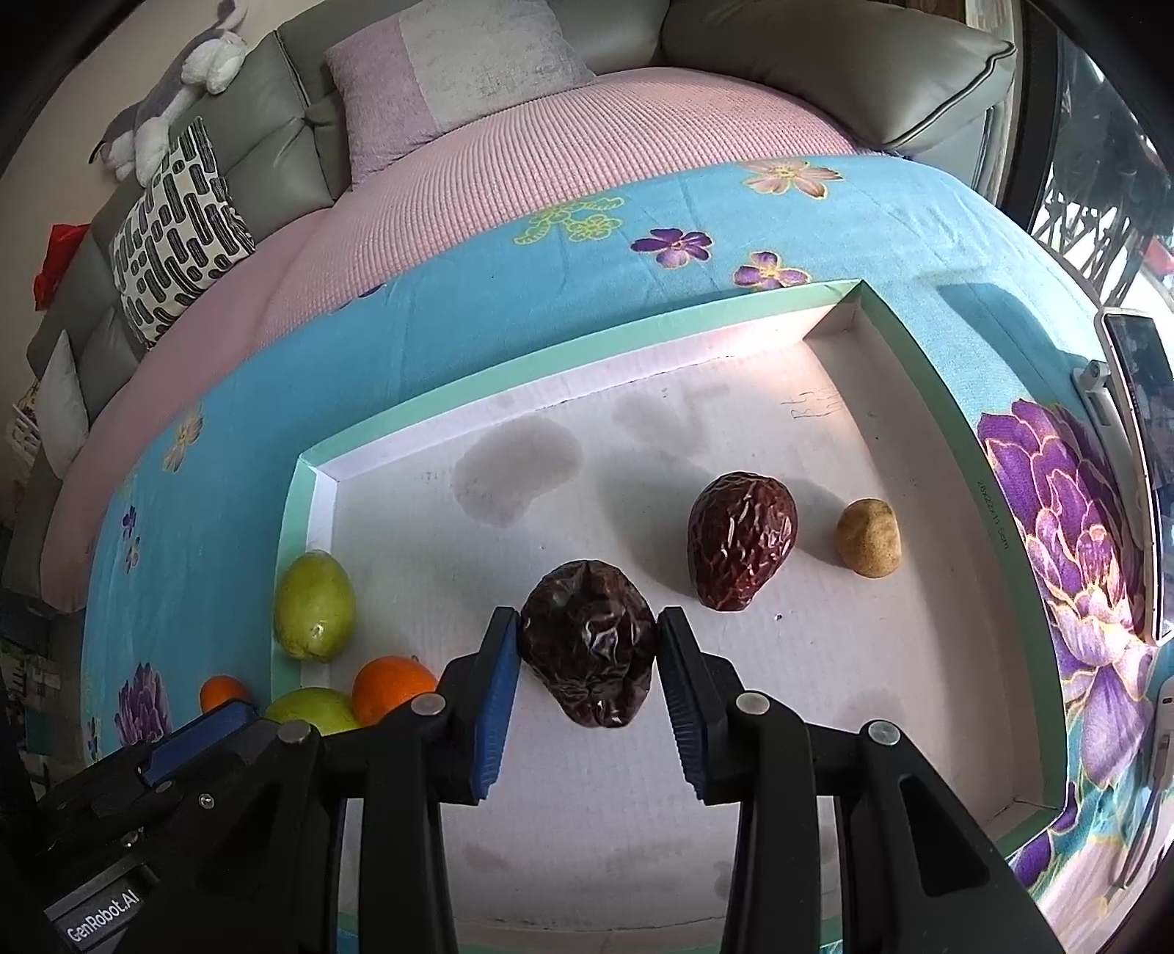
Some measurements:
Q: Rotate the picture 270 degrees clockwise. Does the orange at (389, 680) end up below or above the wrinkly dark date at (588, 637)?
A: Below.
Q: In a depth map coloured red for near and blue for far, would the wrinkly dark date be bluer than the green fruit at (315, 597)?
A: No.
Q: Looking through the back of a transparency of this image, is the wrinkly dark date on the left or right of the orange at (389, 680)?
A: Left.
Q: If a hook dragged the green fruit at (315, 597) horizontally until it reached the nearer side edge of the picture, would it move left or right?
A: Left.
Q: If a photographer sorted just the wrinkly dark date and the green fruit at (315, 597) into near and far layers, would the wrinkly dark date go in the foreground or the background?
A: The foreground.
